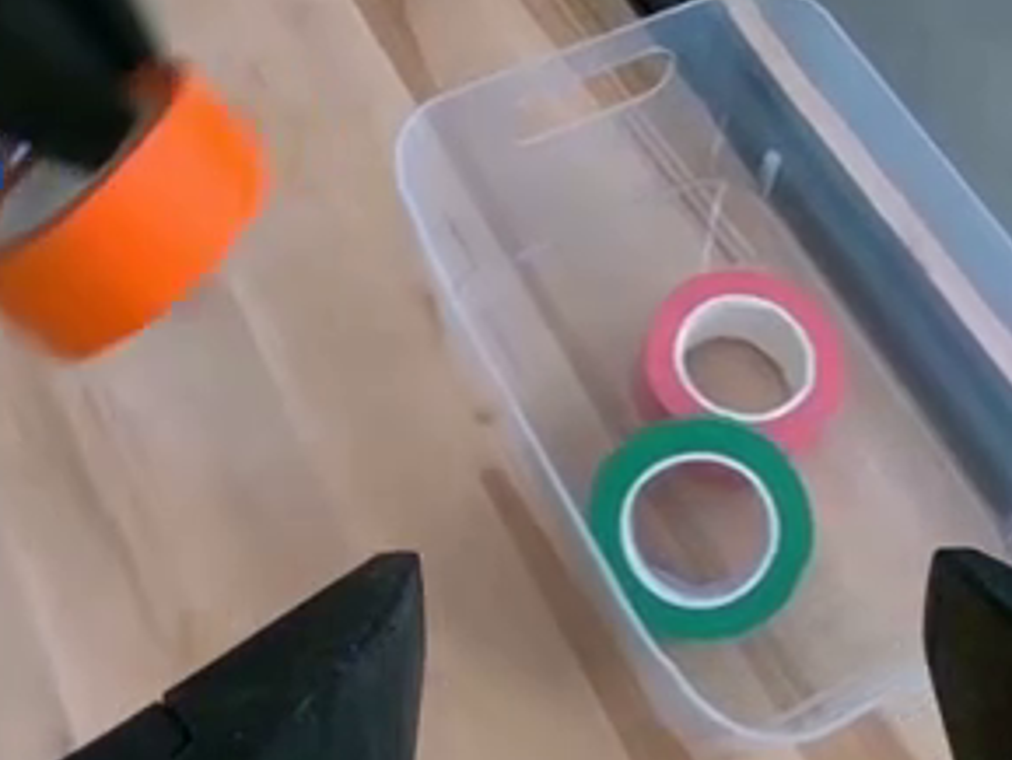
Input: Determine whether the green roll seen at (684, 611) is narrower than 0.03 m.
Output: No.
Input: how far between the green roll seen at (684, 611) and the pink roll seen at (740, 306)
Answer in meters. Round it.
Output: 0.10 m.
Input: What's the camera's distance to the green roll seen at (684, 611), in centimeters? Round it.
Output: 31 cm.
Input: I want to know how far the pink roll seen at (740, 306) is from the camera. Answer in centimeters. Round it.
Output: 35 cm.
